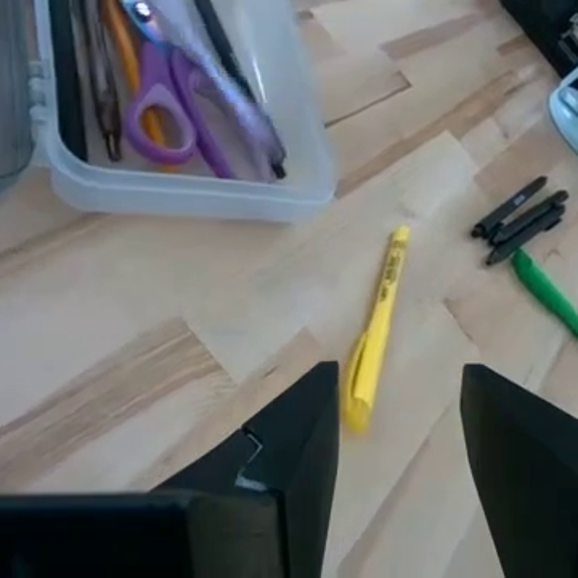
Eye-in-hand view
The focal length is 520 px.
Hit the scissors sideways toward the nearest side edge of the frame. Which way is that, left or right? left
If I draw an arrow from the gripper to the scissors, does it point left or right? left
